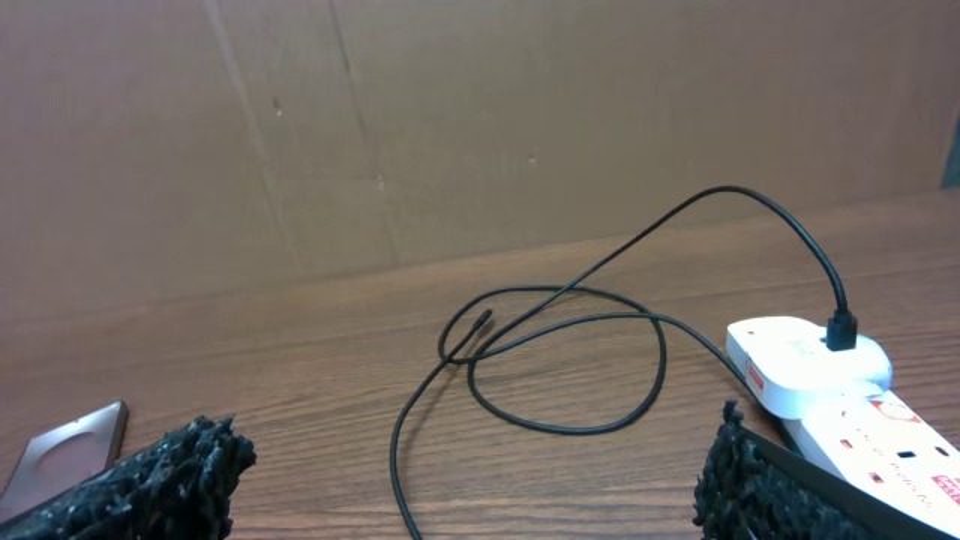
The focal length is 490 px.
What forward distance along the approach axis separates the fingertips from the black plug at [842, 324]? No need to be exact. 17 centimetres along the approach axis.
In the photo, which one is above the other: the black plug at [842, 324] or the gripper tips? The black plug at [842, 324] appears above the gripper tips in the photo.
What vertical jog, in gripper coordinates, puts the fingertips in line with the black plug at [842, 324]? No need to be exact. Move 8 centimetres down.
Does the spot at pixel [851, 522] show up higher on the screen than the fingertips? No.
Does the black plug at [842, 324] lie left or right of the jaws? Right, I think.
